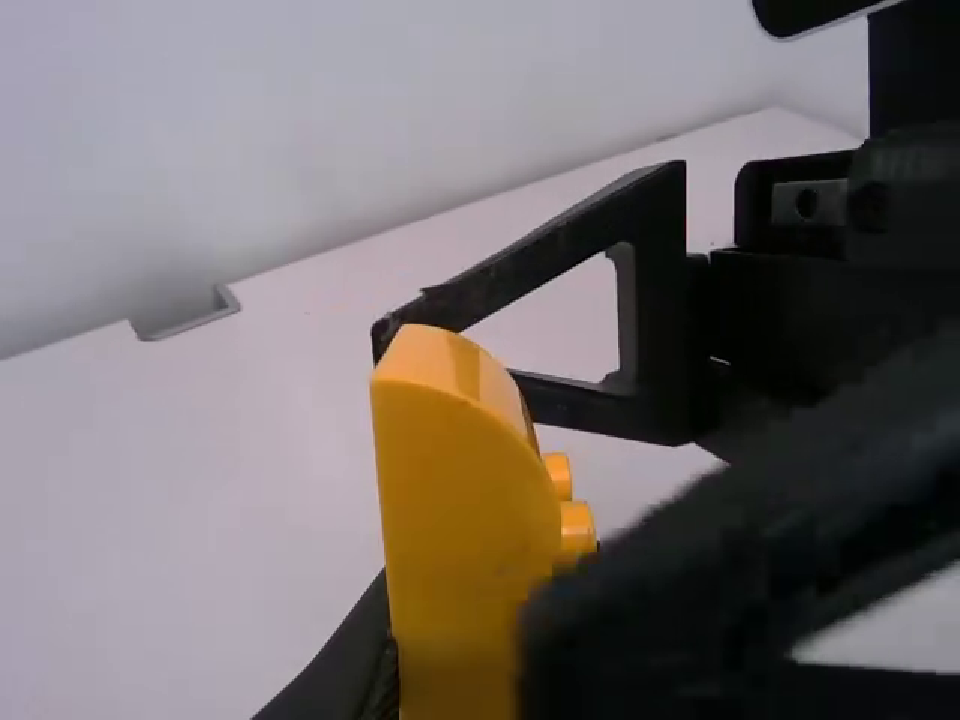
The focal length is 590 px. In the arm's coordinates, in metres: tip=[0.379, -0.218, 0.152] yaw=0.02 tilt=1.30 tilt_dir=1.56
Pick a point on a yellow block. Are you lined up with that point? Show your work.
Yellow block: at (458, 525)
Where the gripper would land if lowered straight down: (495, 578)
Gap right in the image ≈ -0.007 m
Gap up in the image ≈ -0.012 m (as if seen from straight overhead; perspective puts the point's pixel above the landing spot)
Image right, in the arm's axes = (cos(yaw), sin(yaw)) = (cos(0.02), sin(0.02)) = (1.000, 0.020)
Image up, in the arm's axes = (-sin(yaw), cos(yaw)) = (-0.020, 1.000)
Move = gap right × image right + gap up × image up = -0.007 × (1.000, 0.020) + (-0.012) × (-0.020, 1.000) = (-0.007, -0.012) m
Target = tip + move = (0.379, -0.218) + (-0.007, -0.012) = (0.372, -0.230) m
Length of the move = √((-0.007)² + (-0.012)²) = 0.014 m
Lined up (within 0.02 m)? 0.014 < 0.02, so yes
